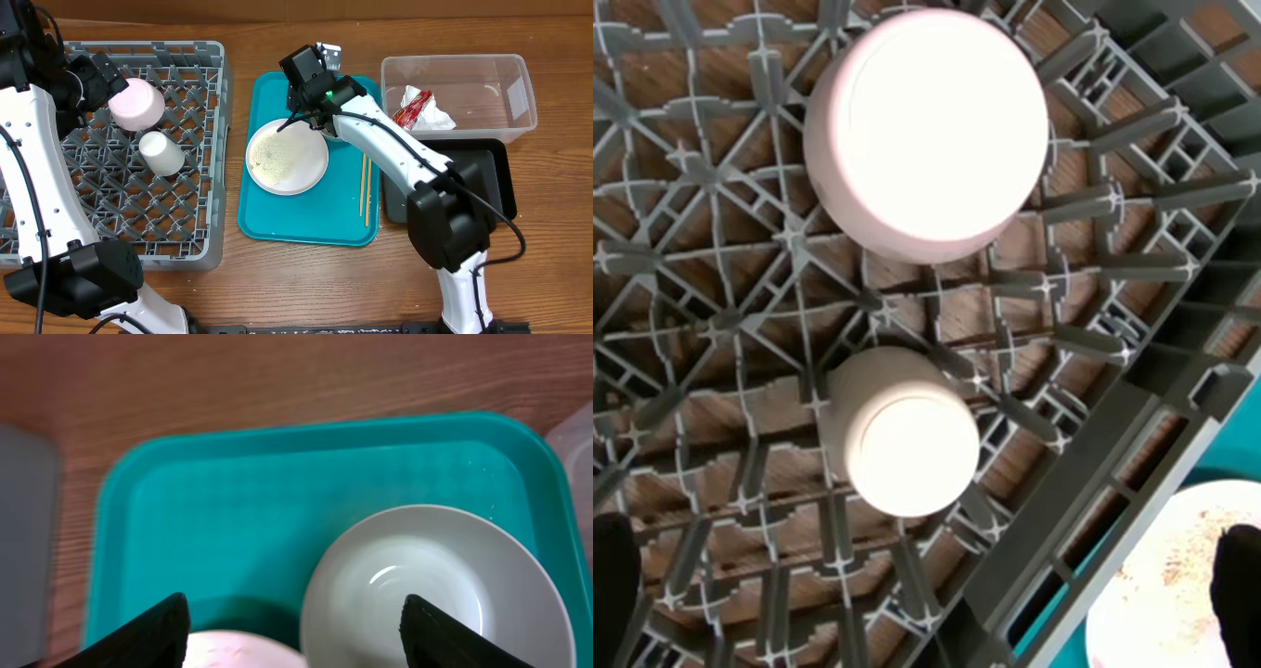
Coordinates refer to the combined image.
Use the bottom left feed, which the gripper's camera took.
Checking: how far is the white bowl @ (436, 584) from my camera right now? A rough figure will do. 18 cm
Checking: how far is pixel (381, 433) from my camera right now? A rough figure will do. 21 cm
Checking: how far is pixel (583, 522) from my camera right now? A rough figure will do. 19 cm
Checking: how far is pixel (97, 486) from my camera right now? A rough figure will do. 24 cm
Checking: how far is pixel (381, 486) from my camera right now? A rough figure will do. 21 cm
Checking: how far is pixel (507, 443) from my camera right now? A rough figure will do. 20 cm
